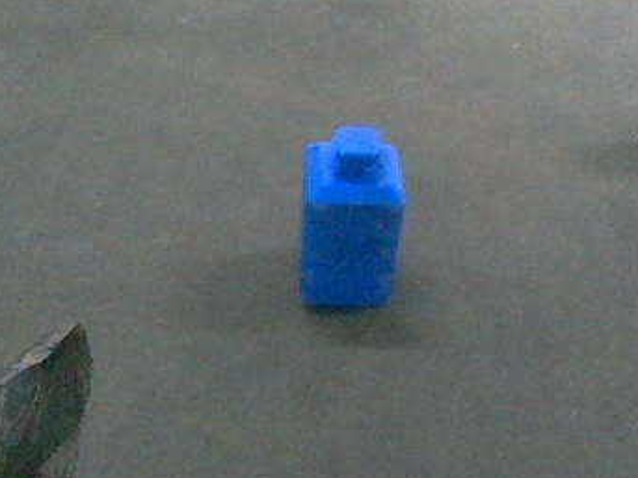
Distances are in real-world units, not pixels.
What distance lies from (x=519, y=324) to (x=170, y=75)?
32.7 centimetres

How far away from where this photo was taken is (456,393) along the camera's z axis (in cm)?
36.0

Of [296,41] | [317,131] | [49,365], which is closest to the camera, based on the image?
[49,365]

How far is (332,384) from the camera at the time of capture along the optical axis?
360 mm

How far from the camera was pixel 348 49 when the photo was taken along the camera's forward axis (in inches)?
24.26

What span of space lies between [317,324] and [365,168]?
0.087 metres

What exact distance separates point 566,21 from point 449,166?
0.943 ft

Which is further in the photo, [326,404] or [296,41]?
[296,41]

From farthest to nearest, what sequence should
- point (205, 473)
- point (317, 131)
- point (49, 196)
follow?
1. point (317, 131)
2. point (49, 196)
3. point (205, 473)

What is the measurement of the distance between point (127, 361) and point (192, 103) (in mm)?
235

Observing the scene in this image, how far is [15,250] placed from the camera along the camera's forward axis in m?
0.415

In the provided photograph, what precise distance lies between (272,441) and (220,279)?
0.333ft

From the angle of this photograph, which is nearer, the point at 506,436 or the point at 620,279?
the point at 506,436

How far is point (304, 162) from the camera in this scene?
49.1 centimetres

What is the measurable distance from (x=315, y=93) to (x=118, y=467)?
0.322 meters

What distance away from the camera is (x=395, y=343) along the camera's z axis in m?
0.379

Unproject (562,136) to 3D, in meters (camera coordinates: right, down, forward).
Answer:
(0.174, -0.073, 0.530)

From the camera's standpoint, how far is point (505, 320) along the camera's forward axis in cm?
39.5

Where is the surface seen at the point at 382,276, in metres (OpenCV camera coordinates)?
(0.032, 0.019, 0.380)

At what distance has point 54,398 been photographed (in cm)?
9.0

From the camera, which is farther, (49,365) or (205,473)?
(205,473)

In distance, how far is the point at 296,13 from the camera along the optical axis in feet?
2.187

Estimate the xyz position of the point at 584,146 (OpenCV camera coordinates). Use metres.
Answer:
(0.186, -0.065, 0.521)
